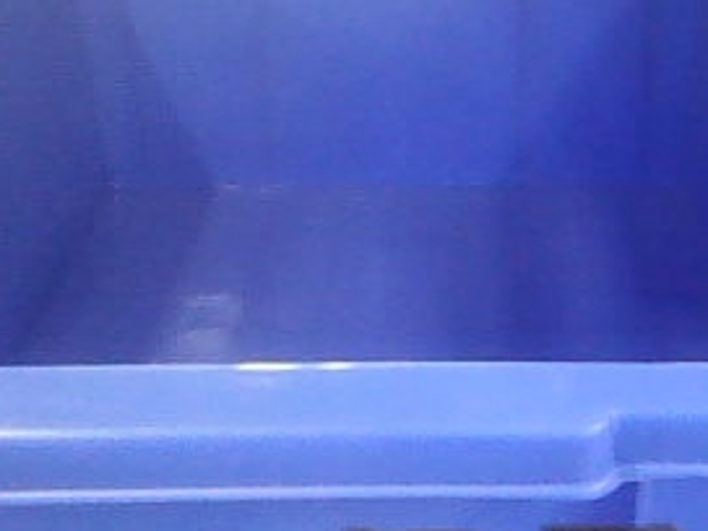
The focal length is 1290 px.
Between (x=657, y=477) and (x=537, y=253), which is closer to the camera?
(x=657, y=477)

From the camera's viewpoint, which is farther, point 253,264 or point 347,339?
point 253,264

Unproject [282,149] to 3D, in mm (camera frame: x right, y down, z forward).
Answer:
(-38, -62, 700)

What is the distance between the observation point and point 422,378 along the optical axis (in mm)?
237

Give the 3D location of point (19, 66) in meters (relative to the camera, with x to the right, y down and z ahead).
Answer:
(-0.145, -0.088, 0.588)

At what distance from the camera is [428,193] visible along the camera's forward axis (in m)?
0.695

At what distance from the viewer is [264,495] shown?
23.5 cm

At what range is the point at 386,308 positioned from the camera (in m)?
0.586

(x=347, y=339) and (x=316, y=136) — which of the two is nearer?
(x=347, y=339)

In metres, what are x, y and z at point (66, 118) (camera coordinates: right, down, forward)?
(-0.138, -0.072, 0.648)

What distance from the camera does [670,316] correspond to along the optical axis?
56.7 centimetres

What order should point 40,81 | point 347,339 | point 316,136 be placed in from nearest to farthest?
point 347,339 → point 40,81 → point 316,136

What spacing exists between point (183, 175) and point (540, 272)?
211 millimetres

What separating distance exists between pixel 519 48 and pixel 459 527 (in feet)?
1.525

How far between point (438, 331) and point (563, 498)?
0.336 m

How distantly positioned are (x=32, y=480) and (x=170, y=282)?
382mm

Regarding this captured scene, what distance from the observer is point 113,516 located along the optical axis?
0.254 m

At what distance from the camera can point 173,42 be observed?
681 millimetres

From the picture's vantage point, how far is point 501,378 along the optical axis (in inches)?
9.23

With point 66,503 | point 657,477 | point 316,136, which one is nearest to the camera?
point 657,477

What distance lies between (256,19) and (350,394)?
0.466m

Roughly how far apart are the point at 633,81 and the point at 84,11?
28.5 centimetres

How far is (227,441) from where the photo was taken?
0.759 feet
